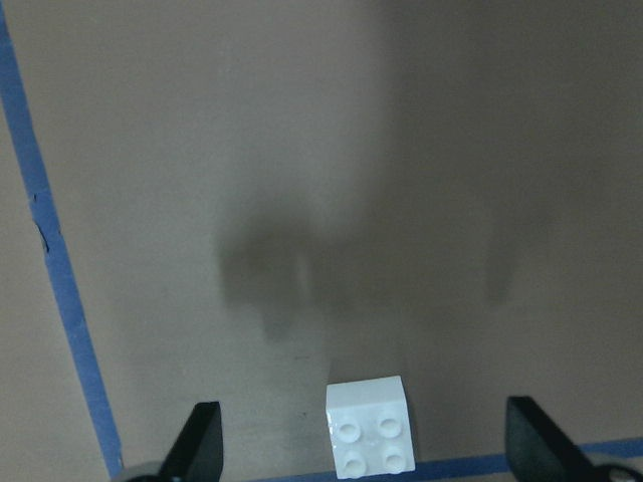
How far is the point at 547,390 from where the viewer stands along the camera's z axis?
0.651 feet

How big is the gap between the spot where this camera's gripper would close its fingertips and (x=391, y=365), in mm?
41

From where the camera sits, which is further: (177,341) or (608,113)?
(177,341)

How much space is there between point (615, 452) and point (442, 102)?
0.171 meters

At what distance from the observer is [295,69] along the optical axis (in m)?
0.171

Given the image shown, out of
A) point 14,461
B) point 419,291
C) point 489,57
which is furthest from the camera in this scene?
point 14,461

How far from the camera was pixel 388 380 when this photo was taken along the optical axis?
19.7 cm

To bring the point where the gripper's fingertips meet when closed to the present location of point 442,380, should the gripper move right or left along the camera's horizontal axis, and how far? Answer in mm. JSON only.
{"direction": "right", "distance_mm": 38}

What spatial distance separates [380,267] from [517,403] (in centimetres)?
7.2

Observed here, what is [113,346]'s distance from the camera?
198 mm

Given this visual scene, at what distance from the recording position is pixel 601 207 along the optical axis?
0.180 metres

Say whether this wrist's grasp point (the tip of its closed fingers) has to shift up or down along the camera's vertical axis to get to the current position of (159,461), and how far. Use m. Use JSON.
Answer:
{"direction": "down", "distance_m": 0.042}

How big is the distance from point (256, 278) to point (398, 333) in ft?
0.207

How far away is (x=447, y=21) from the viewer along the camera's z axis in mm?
166

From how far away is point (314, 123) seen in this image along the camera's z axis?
17.5cm

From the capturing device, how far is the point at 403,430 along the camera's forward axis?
186mm

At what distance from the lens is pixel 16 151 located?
0.180 meters

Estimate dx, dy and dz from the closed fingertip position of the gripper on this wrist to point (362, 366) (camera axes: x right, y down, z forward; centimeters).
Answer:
(0.4, -0.5, 3.8)

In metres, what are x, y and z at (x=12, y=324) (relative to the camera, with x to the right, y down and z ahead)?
(-0.132, 0.035, 0.197)

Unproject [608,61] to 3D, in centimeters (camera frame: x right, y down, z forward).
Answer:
(10.3, -6.6, 16.8)

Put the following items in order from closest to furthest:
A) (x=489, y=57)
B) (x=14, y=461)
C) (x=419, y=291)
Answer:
(x=489, y=57), (x=419, y=291), (x=14, y=461)

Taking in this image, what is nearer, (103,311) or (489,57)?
(489,57)

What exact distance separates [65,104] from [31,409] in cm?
13.4

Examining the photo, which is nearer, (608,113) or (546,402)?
(608,113)

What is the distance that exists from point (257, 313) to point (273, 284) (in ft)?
0.048

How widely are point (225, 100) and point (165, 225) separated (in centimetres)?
5.4

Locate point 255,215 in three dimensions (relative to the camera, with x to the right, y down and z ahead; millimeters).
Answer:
(-27, -11, 184)
